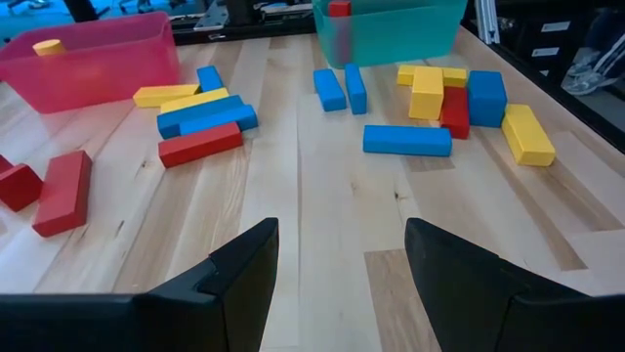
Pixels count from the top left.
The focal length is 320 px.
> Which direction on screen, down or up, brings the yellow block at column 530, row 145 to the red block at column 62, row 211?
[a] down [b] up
a
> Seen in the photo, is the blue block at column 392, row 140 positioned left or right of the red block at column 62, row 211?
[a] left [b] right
b
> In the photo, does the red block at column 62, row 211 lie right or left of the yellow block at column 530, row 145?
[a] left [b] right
a
